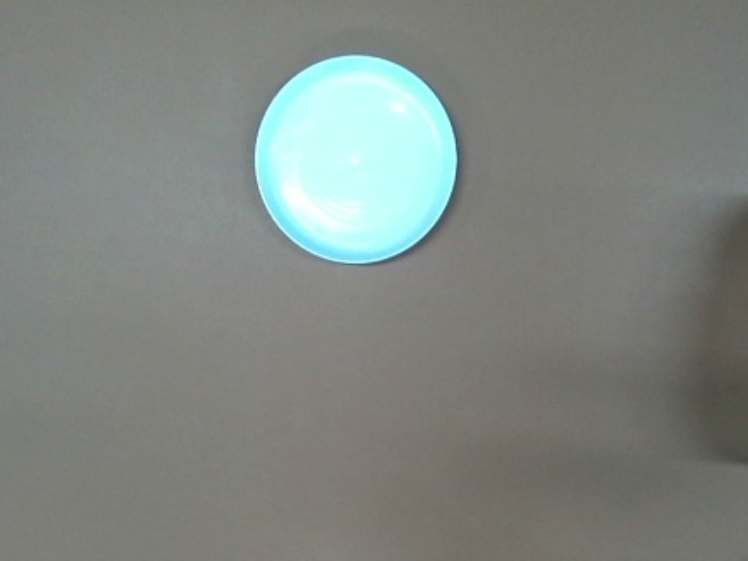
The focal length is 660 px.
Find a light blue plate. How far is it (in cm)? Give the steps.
Position in the image: (357, 148)
Opposite edges: (356, 56), (356, 262)
Apparent size = 262 - 56 = 206 px
Real size: about 18.5 cm
Distance from the camera = focal length * real size / apparent size = 660 * 18.5 / 206 = 59.3 cm
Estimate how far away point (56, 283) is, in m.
0.647
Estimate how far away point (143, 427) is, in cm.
66.5
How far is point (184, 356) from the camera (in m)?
0.653
